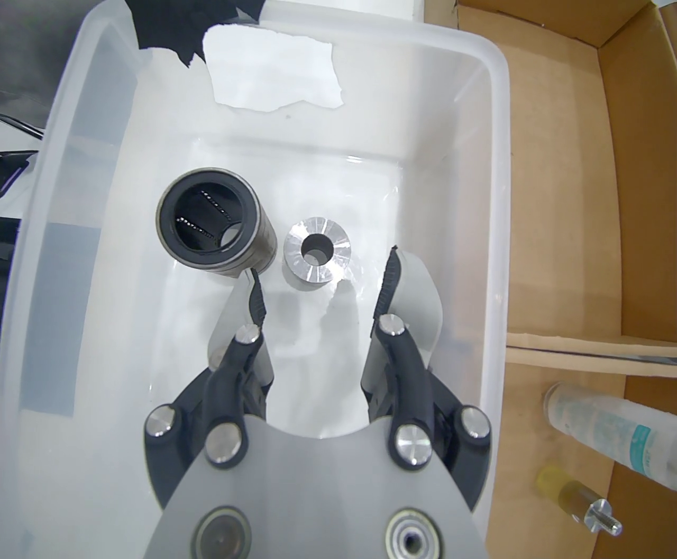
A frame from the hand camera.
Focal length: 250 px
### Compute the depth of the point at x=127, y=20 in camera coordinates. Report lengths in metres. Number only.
0.108

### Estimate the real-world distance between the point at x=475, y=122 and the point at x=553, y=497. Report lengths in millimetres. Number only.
272

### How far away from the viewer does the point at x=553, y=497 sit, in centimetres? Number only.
16.8

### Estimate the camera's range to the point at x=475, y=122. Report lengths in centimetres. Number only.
12.1

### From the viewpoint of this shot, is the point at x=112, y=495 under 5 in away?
no

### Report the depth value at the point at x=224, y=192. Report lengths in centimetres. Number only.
13.4

